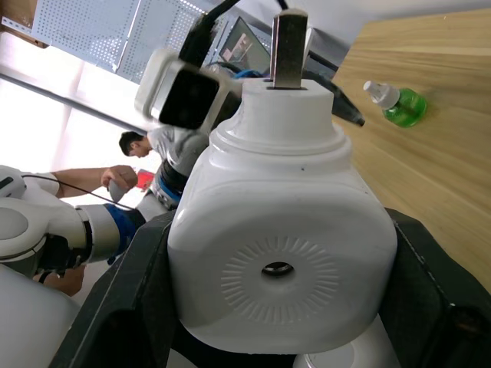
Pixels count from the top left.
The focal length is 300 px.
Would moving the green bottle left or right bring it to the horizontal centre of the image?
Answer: left
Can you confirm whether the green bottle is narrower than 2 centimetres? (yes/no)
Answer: no
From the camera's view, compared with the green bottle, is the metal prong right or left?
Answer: left
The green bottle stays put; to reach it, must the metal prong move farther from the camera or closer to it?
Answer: farther
